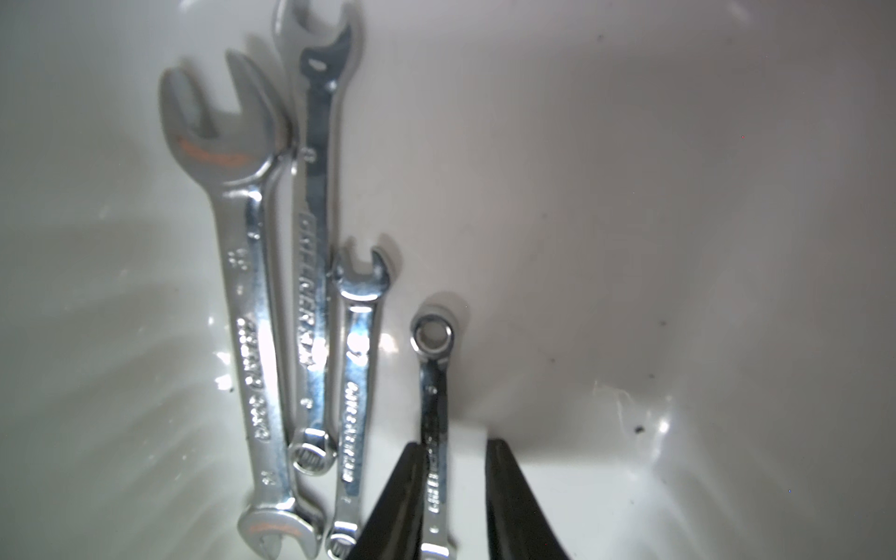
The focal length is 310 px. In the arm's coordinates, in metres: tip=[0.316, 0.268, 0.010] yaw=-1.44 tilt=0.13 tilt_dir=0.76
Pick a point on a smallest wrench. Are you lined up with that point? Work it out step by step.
Smallest wrench: at (432, 388)
Where the gripper would land: (450, 458)
Error right in the picture ~ -0.005 m
Error up in the picture ~ 0.026 m
Picture right, in the arm's axes = (cos(yaw), sin(yaw)) = (cos(-1.44), sin(-1.44)) = (0.130, -0.991)
Picture up, in the arm's axes = (-sin(yaw), cos(yaw)) = (0.991, 0.130)
Move = error right * picture right + error up * picture up = -0.005 * (0.130, -0.991) + 0.026 * (0.991, 0.130) = (0.025, 0.008) m
Target = tip + move = (0.316, 0.268) + (0.025, 0.008) = (0.341, 0.276) m
Length of the move = sqrt(0.025**2 + 0.008**2) = 0.026 m
Lined up (within 0.02 m)? 0.026 >= 0.02, so no
